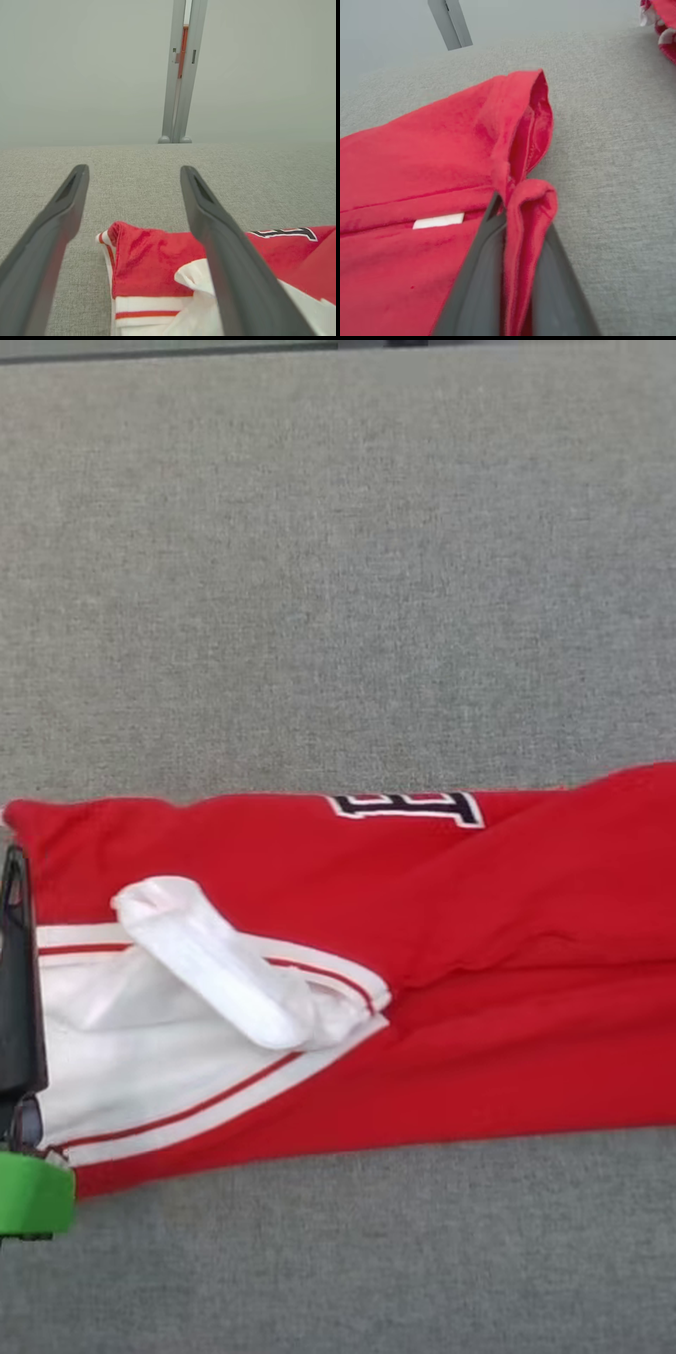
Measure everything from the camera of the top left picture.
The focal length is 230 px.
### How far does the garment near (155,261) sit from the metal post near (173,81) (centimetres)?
57.2 cm

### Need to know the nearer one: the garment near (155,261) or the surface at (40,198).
the garment near (155,261)

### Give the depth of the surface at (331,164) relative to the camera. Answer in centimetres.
42.4 cm

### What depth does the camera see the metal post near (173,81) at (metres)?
0.665 m

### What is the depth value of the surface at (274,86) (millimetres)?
735 mm

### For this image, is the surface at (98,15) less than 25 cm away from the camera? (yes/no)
no

